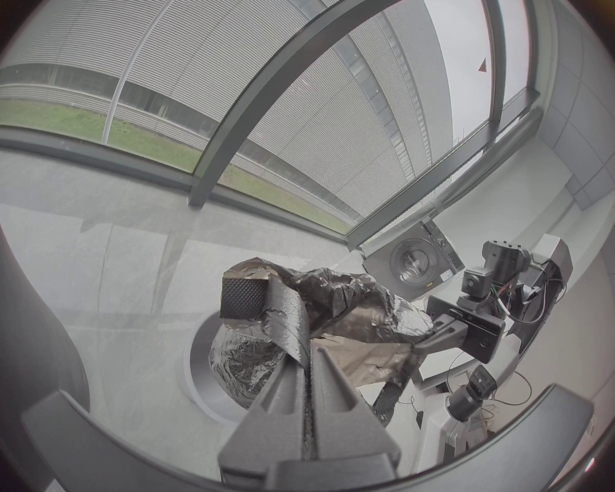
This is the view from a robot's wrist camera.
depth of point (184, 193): 67.0 centimetres
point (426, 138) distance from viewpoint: 104.0 centimetres
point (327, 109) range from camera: 67.0 centimetres
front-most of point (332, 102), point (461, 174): point (332, 102)
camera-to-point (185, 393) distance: 30.5 centimetres
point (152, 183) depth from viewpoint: 56.1 centimetres
